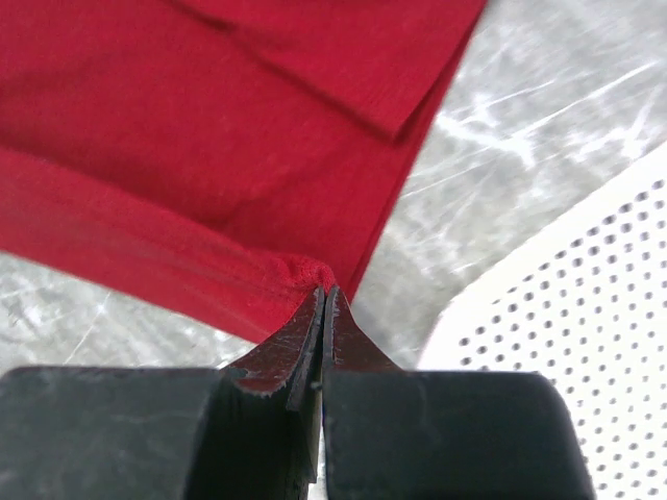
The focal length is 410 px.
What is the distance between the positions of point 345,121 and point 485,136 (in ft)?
0.279

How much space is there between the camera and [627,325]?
0.249 m

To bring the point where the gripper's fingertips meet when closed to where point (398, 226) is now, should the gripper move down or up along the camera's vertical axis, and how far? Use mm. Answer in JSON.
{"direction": "up", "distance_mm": 32}

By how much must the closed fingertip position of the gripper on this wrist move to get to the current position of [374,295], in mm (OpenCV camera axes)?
(25, 11, 104)

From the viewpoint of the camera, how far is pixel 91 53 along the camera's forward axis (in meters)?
0.240

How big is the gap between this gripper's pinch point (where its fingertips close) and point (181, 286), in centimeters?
11.7

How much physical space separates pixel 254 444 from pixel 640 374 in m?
0.286

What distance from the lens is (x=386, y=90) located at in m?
0.242

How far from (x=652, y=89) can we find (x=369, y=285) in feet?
0.687

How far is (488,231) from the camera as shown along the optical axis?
9.89 inches

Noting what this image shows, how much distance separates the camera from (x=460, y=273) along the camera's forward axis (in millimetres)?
253

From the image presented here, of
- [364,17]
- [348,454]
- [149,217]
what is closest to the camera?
[348,454]

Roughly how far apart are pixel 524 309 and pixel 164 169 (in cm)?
23.4

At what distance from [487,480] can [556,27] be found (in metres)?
0.287

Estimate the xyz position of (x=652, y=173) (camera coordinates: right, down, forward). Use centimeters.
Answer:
(18.6, -4.5, 24.2)

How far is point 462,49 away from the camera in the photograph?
244 millimetres

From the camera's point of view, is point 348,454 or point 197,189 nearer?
point 348,454

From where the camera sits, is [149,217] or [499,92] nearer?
[149,217]

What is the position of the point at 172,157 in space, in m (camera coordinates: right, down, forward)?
(-0.102, -0.054, 0.245)

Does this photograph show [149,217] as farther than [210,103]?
No

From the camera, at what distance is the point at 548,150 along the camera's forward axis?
0.814 feet

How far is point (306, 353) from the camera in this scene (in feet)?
0.291

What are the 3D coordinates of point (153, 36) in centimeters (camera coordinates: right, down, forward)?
(-11.1, -12.5, 24.0)

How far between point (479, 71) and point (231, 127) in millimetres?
153

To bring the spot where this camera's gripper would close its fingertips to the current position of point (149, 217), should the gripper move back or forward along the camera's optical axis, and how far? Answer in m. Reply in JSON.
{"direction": "forward", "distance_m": 0.059}

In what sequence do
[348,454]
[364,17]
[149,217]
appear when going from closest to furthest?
[348,454] < [149,217] < [364,17]

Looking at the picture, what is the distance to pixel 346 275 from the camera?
0.826 ft
